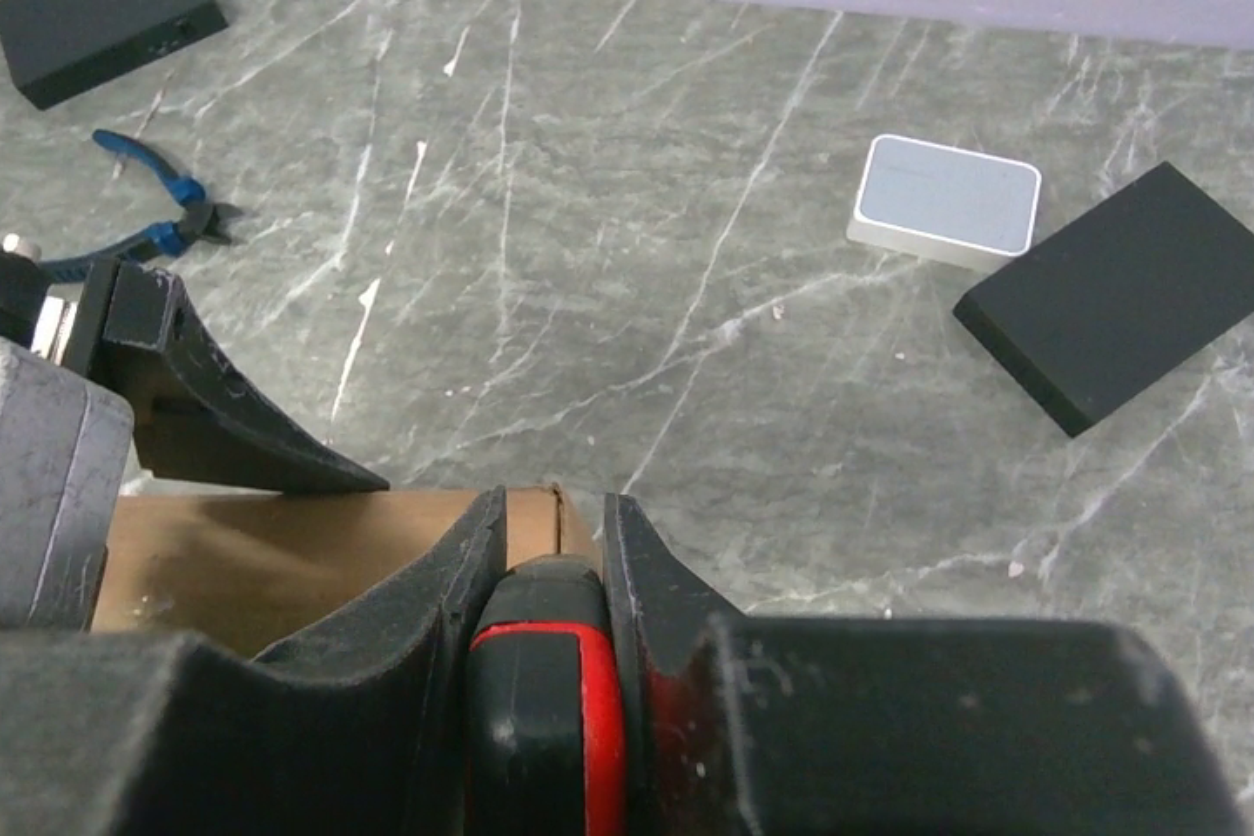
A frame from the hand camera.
ok so the black block located at (1153, 274) and the box located at (235, 566), which one is further away from the camera in this shot
Reply in plain English. The black block is farther.
Can I get the width of the black block located at (1153, 274)? Reply in plain English. Roughly 100 mm.
The black block located at (1153, 274) length? Reply in plain English. Estimated 162 mm.
How distant is the box located at (235, 566) from the red-and-black utility knife located at (547, 758)? Reply in plain English. Around 200 mm, point to point.
